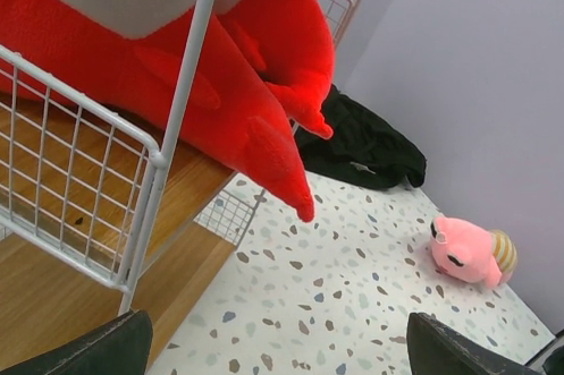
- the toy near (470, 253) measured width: 9 centimetres.
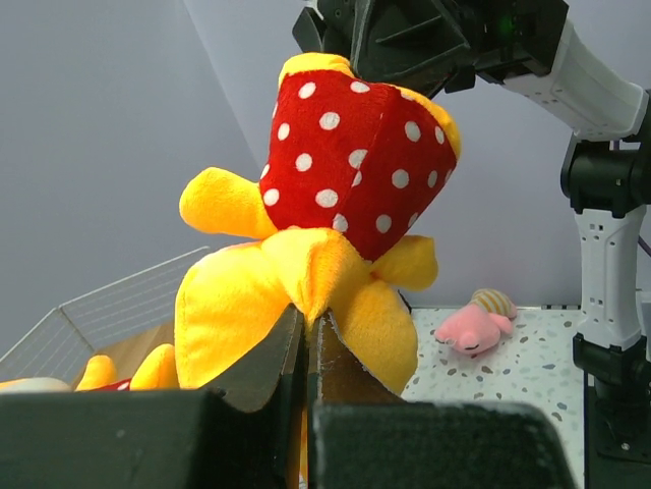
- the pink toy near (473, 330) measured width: 9 centimetres.
